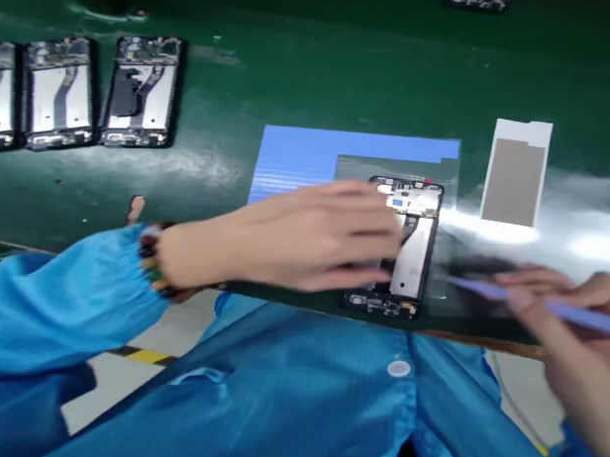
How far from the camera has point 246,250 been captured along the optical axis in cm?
21.1

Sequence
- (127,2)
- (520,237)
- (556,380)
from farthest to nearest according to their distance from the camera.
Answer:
(127,2)
(520,237)
(556,380)

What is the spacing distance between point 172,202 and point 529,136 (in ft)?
1.228

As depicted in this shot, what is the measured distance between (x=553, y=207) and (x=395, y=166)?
163 mm

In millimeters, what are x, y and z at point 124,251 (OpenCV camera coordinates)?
(-118, 18, 230)

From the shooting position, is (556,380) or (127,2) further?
(127,2)

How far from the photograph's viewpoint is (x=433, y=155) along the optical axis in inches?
11.27

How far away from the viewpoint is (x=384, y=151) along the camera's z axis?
0.293 meters

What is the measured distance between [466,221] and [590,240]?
4.74 inches

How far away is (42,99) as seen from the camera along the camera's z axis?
34.7cm

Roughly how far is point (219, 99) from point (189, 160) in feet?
0.302

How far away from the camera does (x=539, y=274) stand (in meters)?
0.231

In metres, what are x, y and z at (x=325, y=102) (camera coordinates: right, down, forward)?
(0.021, -0.176, 0.299)

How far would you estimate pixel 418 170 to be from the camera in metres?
0.288

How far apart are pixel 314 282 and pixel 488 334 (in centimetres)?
19.0

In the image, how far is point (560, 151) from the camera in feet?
0.867

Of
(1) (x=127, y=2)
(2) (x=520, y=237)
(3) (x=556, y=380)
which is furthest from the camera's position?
(1) (x=127, y=2)

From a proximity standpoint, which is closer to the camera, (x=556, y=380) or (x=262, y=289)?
(x=556, y=380)

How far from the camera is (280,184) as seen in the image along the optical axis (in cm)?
31.1

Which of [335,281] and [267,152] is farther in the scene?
[267,152]

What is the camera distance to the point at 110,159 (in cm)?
34.1

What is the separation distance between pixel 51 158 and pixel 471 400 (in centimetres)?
49.7

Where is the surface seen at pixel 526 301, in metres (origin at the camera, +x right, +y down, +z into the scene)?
(0.152, 0.066, 0.208)
